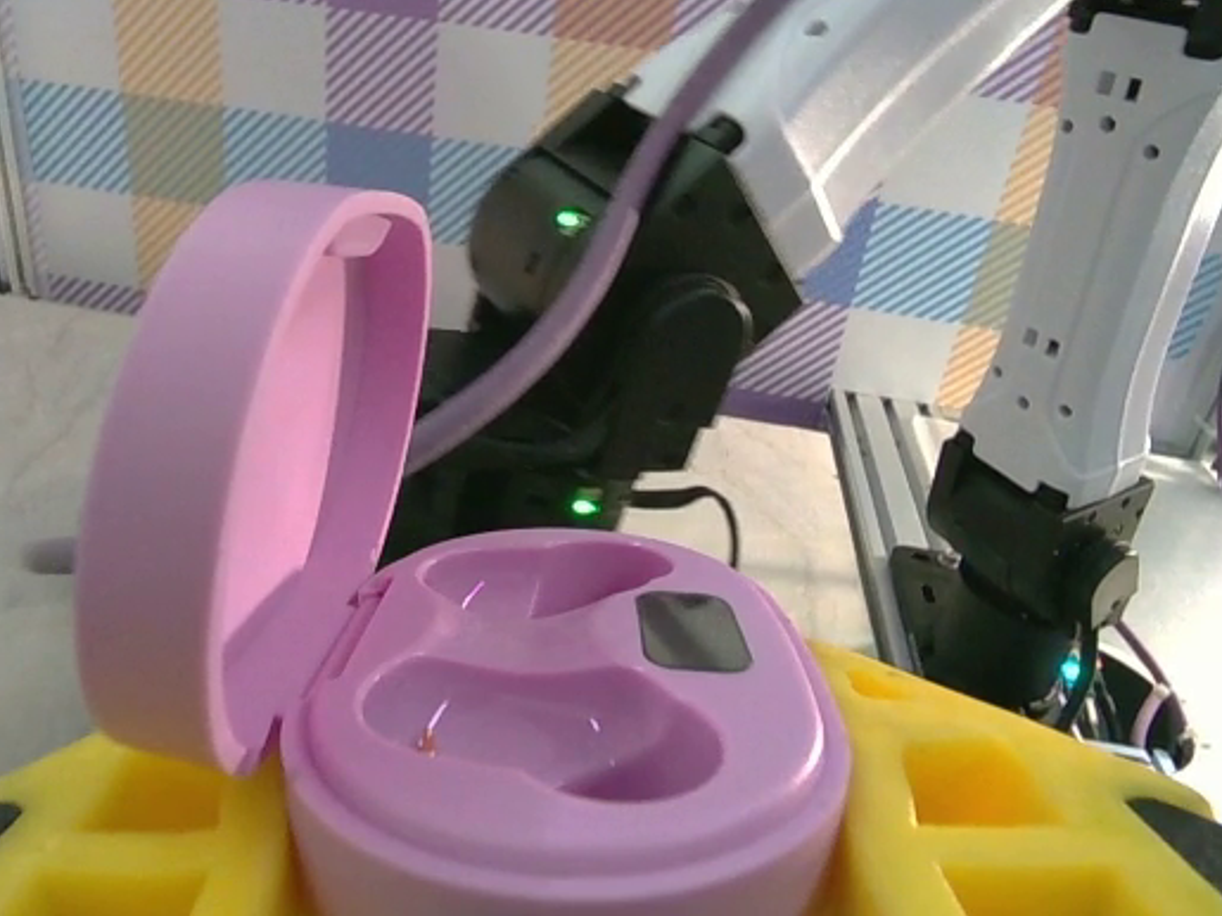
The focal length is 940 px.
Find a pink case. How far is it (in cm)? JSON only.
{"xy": [418, 668], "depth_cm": 7.1}
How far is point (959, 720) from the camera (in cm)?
7.1
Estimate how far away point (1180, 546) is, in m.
0.628
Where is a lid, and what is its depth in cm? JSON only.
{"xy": [228, 338], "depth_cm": 5.2}
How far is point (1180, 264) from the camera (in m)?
0.354
